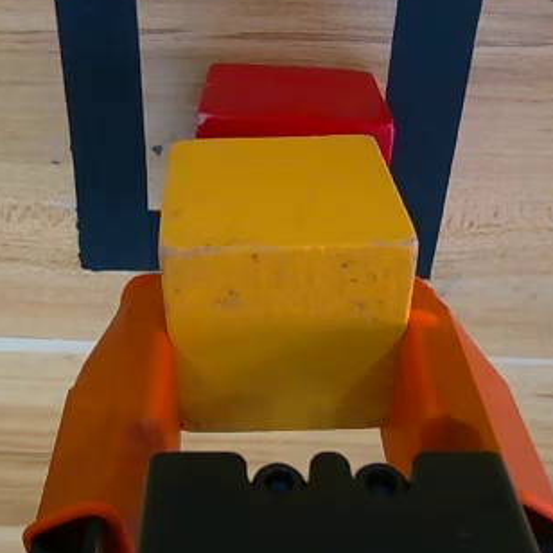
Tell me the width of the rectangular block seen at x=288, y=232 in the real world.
3.9cm

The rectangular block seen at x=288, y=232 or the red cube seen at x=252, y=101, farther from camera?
The red cube

